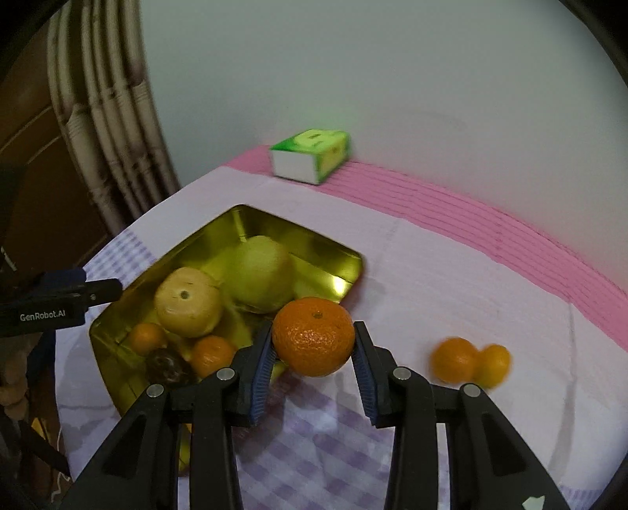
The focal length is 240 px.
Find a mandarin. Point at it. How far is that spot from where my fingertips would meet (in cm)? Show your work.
Where the fingertips would meet: pixel (314, 332), depth ≈ 12.9 cm
Mandarin: pixel (313, 336), depth ≈ 9.4 cm
Ahead = object depth - fingertip depth = 9.4 - 12.9 = -3.5 cm
Right of the fingertips ≈ -0.1 cm
Down from the fingertips ≈ -0.8 cm
Distance = √(ahead² + right² + down²) = √((-3.5)² + (-0.1)² + (-0.8)²) = 3.6 cm
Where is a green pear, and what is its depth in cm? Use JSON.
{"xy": [260, 273], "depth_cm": 19.1}
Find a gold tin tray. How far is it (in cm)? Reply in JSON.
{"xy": [298, 232], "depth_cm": 24.2}
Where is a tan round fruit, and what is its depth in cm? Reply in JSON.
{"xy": [188, 302], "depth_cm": 18.9}
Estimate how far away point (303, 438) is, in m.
0.15
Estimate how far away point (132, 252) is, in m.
0.31
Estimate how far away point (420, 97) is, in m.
0.30
